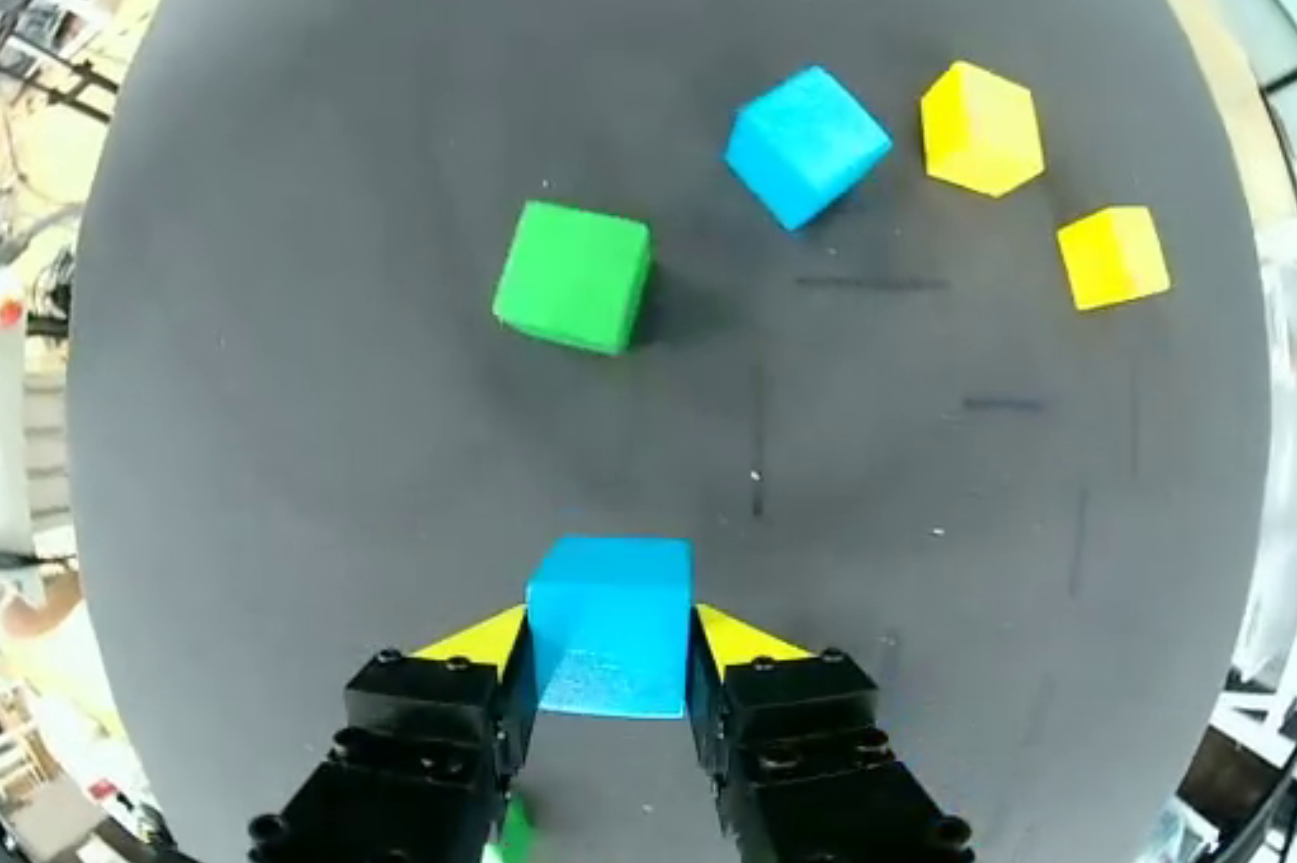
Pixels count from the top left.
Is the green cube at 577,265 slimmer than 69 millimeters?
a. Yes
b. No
a.
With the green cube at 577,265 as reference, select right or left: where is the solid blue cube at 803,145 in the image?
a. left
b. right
b.
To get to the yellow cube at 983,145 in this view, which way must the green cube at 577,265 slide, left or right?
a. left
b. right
b.
